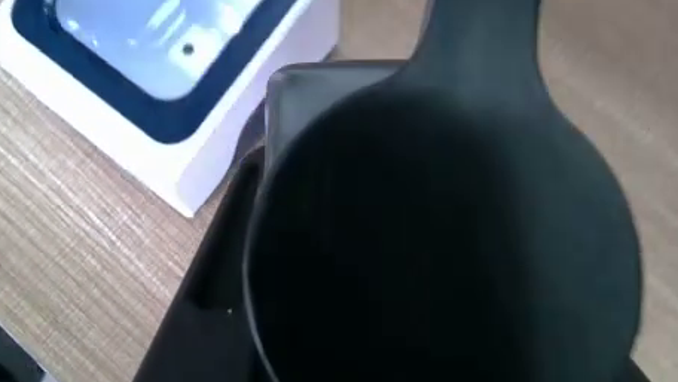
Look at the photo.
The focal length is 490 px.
**The surface at (214, 149) — depth? Measure in metres. A rough figure will do. Use a full sentence.**
The estimated depth of the surface at (214, 149) from the camera is 0.18 m.

**The surface at (259, 66) from the surface at (147, 51), distance? Measure in metres. A rough figure will do. Use a full sentence.**
distance from the surface at (259, 66) to the surface at (147, 51) is roughly 0.04 m

**Distance, the surface at (103, 292) to the surface at (650, 95)? Measure in metres. A rough figure will do. Use a full sentence.**
Measured in 3D, the distance from the surface at (103, 292) to the surface at (650, 95) is 0.26 m.

